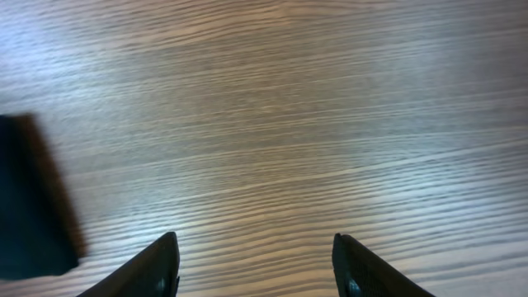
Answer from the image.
Does the end effector need a leftward or rightward shift to align with the shirt @ [30, 198]?
Answer: left
How much reach is still needed along the approach axis to get level with the shirt @ [30, 198], in mm?
Answer: 109mm
